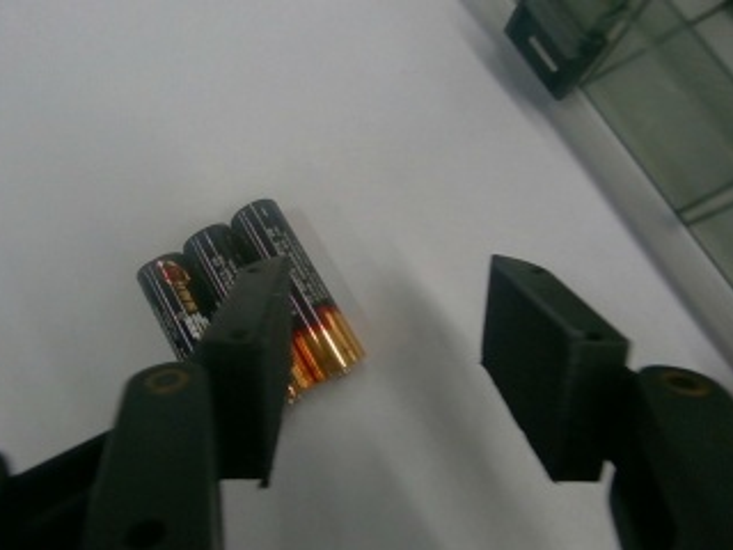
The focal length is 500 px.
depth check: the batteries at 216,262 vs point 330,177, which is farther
Point 330,177
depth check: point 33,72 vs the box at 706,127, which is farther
Point 33,72
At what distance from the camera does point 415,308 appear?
13.7 cm
